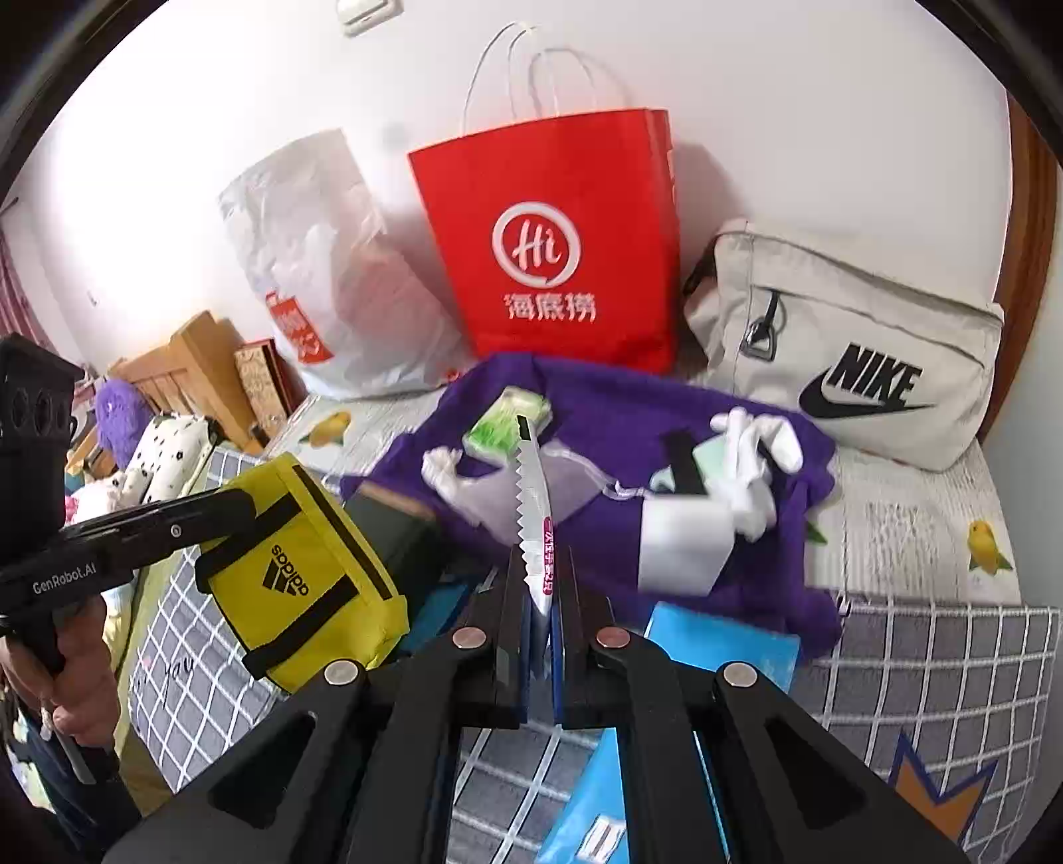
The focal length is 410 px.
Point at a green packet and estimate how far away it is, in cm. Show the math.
Position in the image: (492, 439)
Opposite edges: (480, 459), (536, 394)
Apparent size = sqrt((536 - 480)^2 + (459 - 394)^2) = 86 px
True size: about 8.0 cm
Depth = focal length * true size / apparent size = 410 * 8.0 / 86 = 38.1 cm
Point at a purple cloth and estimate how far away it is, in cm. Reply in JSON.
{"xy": [614, 415], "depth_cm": 38.6}
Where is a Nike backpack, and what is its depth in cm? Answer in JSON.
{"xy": [828, 328], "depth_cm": 26.7}
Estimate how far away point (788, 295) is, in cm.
28.2
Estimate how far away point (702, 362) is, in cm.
43.2
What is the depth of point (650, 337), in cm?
36.8
